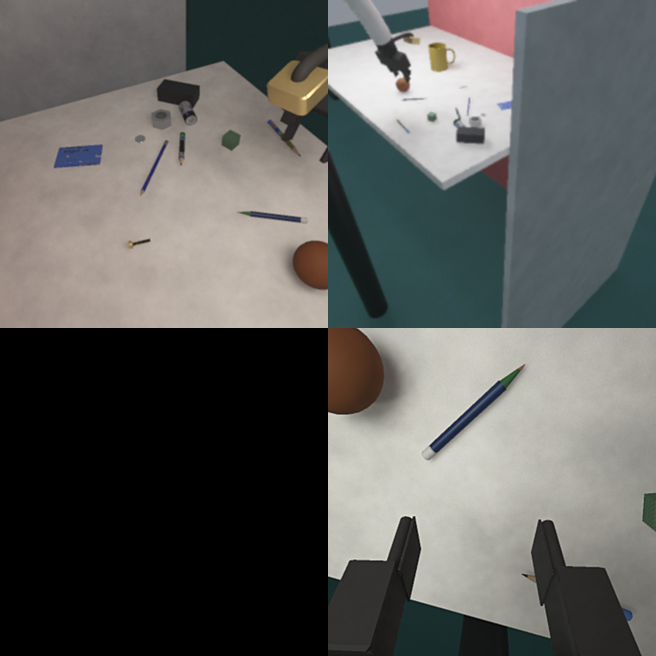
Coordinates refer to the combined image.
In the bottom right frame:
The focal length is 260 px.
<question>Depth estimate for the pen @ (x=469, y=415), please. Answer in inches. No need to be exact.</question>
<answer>7 inches</answer>
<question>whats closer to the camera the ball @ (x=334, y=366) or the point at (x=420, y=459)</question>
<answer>the ball @ (x=334, y=366)</answer>
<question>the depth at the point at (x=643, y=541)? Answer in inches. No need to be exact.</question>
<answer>9 inches</answer>
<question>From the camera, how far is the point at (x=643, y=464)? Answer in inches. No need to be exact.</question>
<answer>8 inches</answer>
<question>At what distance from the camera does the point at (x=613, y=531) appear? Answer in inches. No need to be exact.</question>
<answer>9 inches</answer>
